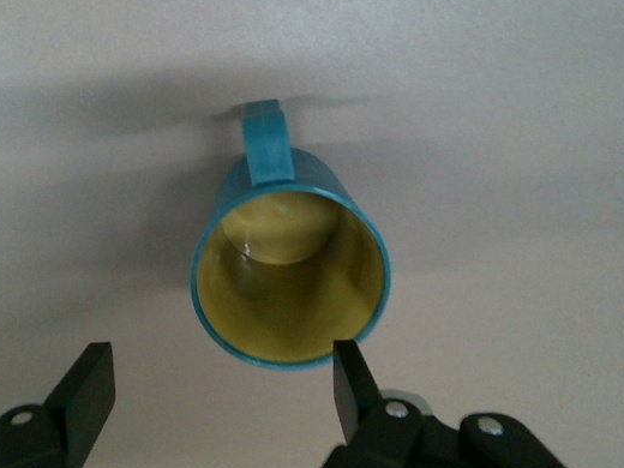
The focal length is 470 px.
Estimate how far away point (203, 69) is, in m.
0.252
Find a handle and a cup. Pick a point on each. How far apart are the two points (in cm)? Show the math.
Handle: pixel (264, 126), depth ≈ 20.7 cm
Cup: pixel (291, 270), depth ≈ 27.8 cm
Difference across the image ≈ 7.9 cm
Depth difference = 27.8 - 20.7 = 7.1 cm
Straight-line distance = √(difference across the image² + depth difference²) = √(7.9² + 7.1²) = 10.6 cm
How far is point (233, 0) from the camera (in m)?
0.242
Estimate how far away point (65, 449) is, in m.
0.114
